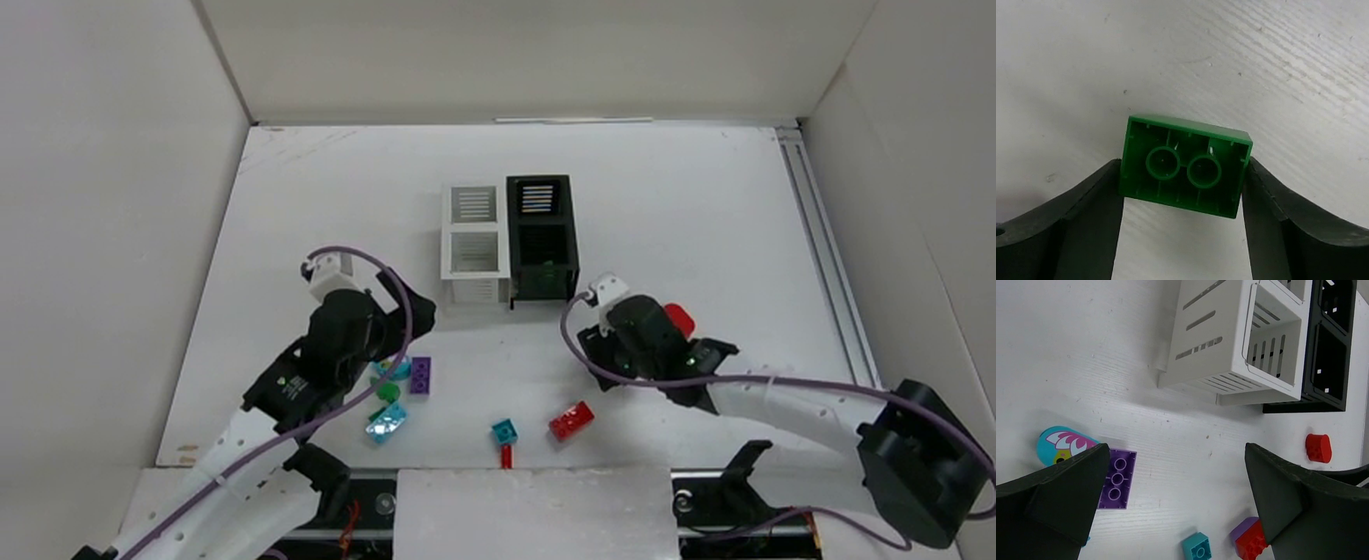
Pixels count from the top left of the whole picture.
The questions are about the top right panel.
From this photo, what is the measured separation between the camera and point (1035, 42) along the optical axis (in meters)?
0.171

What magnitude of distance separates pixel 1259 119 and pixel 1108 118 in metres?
0.077

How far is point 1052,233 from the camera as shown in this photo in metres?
0.078

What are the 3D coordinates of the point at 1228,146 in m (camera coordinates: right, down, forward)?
(0.018, 0.002, 0.132)

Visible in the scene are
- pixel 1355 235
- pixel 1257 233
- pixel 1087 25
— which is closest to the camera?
pixel 1355 235

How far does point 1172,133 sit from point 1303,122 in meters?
0.080

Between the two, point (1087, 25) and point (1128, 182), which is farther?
point (1087, 25)

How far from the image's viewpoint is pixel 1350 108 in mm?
173

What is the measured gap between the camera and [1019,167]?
0.604ft

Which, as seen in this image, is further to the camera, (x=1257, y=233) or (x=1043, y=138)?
(x=1043, y=138)

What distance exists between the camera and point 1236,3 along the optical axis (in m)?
0.165

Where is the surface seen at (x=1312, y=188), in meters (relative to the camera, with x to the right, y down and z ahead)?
(0.068, 0.025, 0.182)

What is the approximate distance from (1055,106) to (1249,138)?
0.100m

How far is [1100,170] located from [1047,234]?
0.182ft

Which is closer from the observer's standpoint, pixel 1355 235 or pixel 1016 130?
pixel 1355 235

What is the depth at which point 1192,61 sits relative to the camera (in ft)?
0.561

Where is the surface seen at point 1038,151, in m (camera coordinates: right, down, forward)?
(-0.074, 0.005, 0.182)

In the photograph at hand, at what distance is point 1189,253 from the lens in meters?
0.191

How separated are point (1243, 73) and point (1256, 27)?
0.076 ft

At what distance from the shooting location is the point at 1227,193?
13.4cm

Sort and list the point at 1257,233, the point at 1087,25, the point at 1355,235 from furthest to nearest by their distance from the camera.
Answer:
the point at 1087,25 → the point at 1257,233 → the point at 1355,235

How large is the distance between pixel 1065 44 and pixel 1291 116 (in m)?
0.119

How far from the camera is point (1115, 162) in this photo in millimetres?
139
